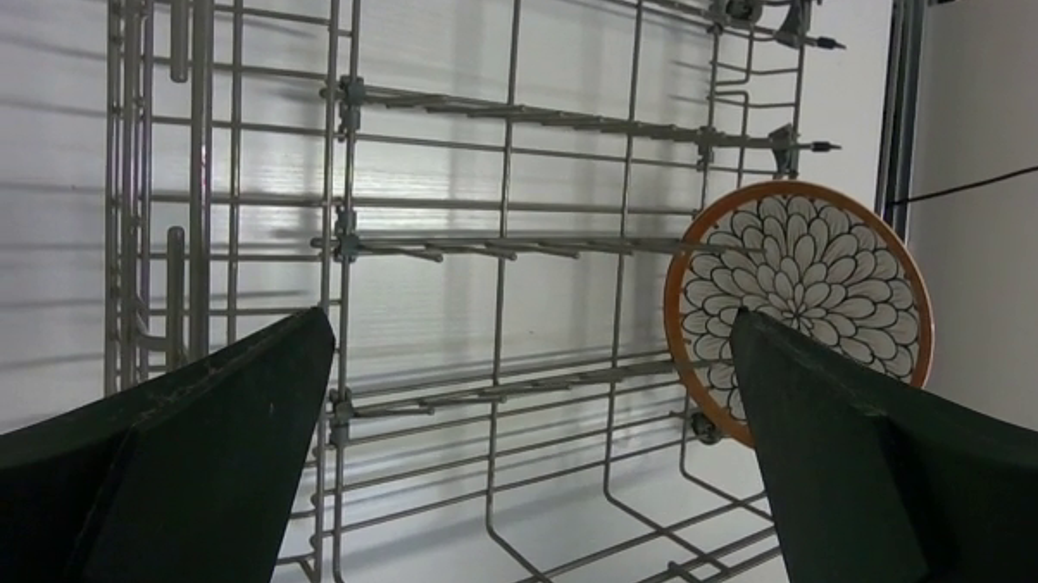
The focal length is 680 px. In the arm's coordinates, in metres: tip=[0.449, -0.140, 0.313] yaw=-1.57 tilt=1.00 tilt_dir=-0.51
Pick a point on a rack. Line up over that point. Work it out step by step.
Rack: at (250, 187)
Spot straight below the gripper: (231, 253)
Error right in the image ≈ 0.013 m
Error up in the image ≈ 0.037 m
Image right, in the arm's axes = (cos(yaw), sin(yaw)) = (cos(-1.57), sin(-1.57)) = (0.001, -1.000)
Image up, in the arm's axes = (-sin(yaw), cos(yaw)) = (1.000, 0.001)
Move = error right * image right + error up * image up = 0.013 * (0.001, -1.000) + 0.037 * (1.000, 0.001) = (0.037, -0.013) m
Target = tip + move = (0.449, -0.140) + (0.037, -0.013) = (0.486, -0.153) m
Length of the move = sqrt(0.037^2 + (-0.013)^2) = 0.039 m
Lined up before the move (within 0.02 m)? 0.039 >= 0.02, so no
